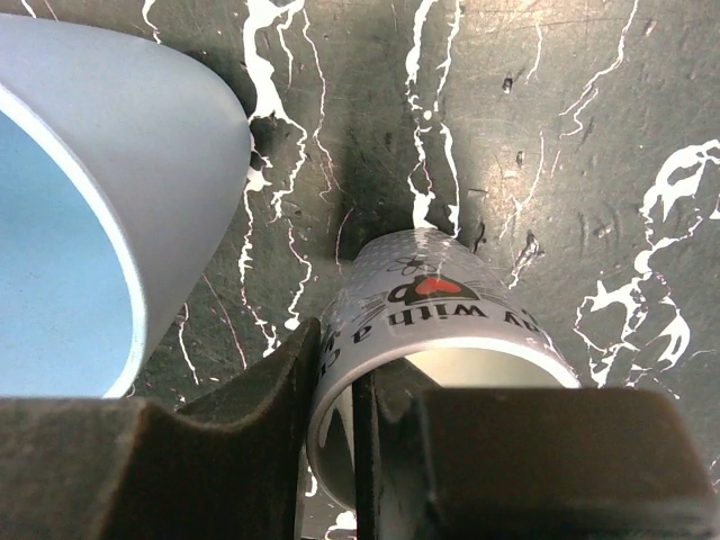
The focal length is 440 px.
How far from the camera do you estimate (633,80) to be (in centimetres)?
14.3

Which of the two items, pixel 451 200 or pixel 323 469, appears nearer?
pixel 323 469

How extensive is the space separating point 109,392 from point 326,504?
0.225 m

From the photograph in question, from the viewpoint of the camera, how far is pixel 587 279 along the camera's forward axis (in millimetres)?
181

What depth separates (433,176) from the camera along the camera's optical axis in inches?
6.46

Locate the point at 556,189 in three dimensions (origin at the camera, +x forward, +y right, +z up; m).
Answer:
(0.163, 0.072, 0.031)

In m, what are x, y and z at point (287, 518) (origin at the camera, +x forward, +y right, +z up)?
(0.097, -0.016, -0.054)

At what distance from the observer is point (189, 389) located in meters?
0.232

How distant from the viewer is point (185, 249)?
87 millimetres

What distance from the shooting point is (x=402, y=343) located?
3.74 inches

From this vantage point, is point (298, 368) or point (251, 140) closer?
point (298, 368)

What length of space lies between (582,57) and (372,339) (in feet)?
0.380

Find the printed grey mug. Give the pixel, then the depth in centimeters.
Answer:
[450, 305], 10.6 centimeters

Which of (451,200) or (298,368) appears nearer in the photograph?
(298,368)

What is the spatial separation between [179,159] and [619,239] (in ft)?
0.525

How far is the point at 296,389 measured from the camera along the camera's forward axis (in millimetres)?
101

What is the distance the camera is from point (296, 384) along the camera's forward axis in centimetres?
10.1

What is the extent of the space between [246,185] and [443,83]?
8.1 centimetres
